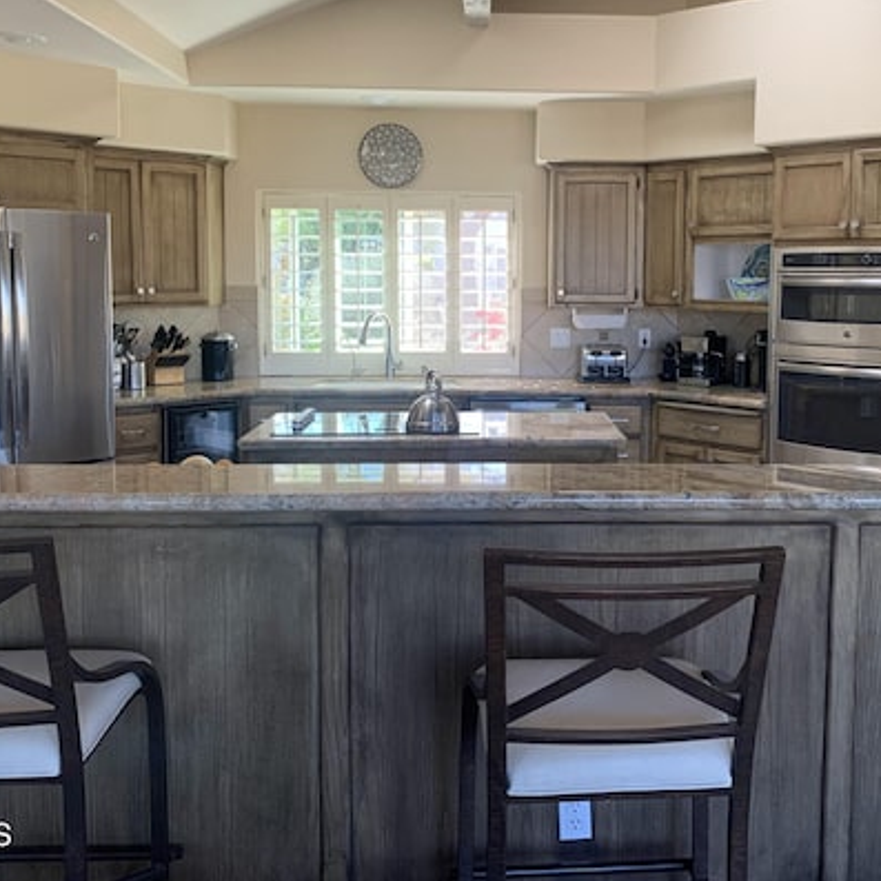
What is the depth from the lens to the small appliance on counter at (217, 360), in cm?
591.4
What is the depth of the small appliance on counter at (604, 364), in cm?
599.6
